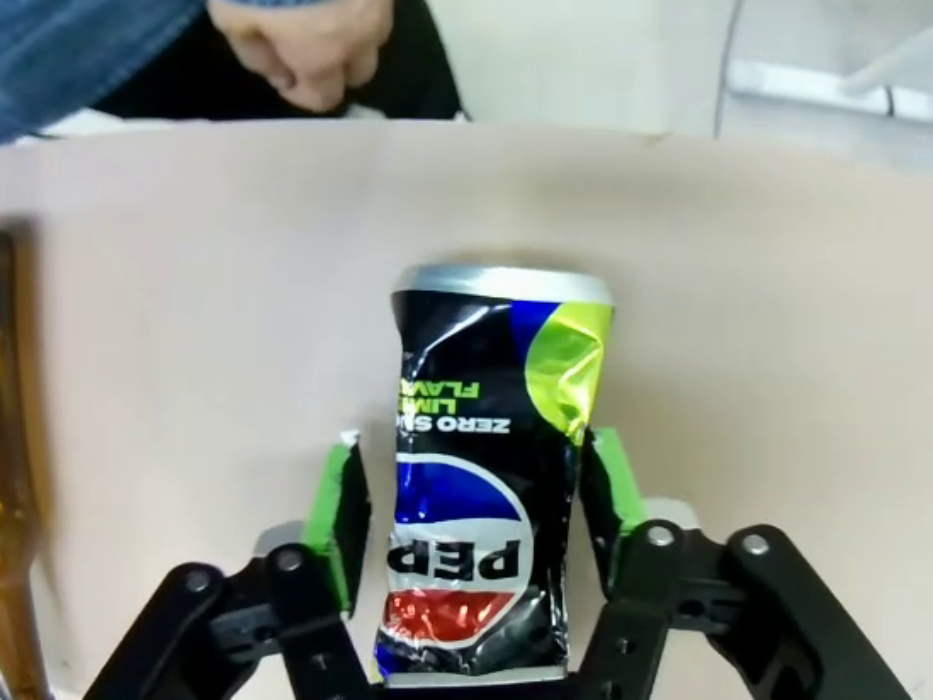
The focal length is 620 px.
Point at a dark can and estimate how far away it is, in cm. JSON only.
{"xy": [503, 340], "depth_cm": 12.0}
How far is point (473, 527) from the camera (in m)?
0.12
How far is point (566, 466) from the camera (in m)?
0.12
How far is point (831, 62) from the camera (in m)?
0.85
